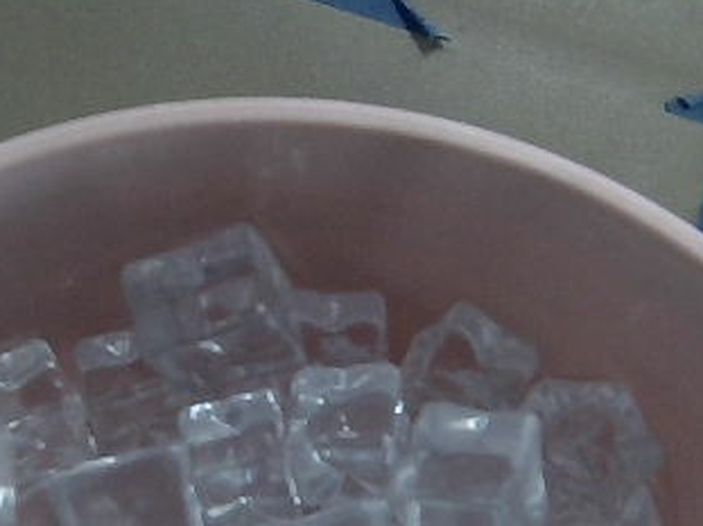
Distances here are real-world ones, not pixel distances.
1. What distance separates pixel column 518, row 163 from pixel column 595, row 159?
117 millimetres.
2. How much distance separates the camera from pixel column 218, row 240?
172 millimetres.
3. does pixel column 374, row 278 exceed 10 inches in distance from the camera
No.
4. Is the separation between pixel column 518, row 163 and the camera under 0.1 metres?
No.
